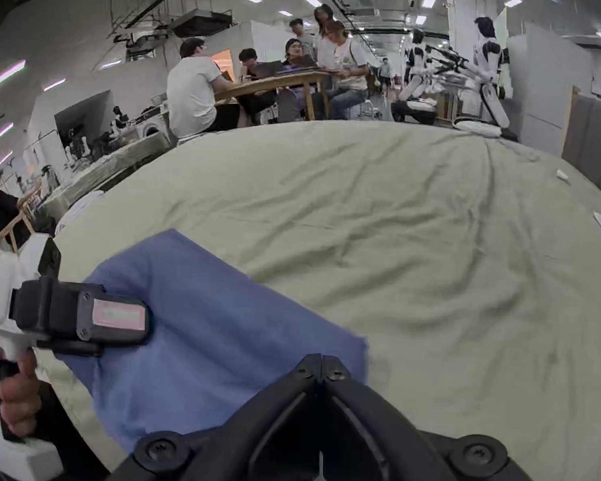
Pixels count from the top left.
- Of the surface at column 305, row 227 and the surface at column 439, row 268, is the latter farther from the camera? True or false?
- False
- How far away does the surface at column 270, row 233 sit from the point where this was shot in m?
- About 0.295 metres
- What distance separates the surface at column 140, row 140 from the camera in m?
- About 1.570 metres
- Compute the depth of the surface at column 369, row 157 in camera coordinates. In m, please.
- About 0.476 metres
- Give the depth of the surface at column 498, row 208 relative to the camera. In m, please.
- About 0.271 metres
- From where this photo was taken, how far away is the surface at column 132, row 216 in m?
- About 0.457 metres
- dist the surface at column 140, row 140 to the surface at column 369, row 157 in m?
- About 2.012 metres
- Tell me the distance between the surface at column 270, row 233 and the surface at column 498, row 208. In m, please.
- About 0.355 metres
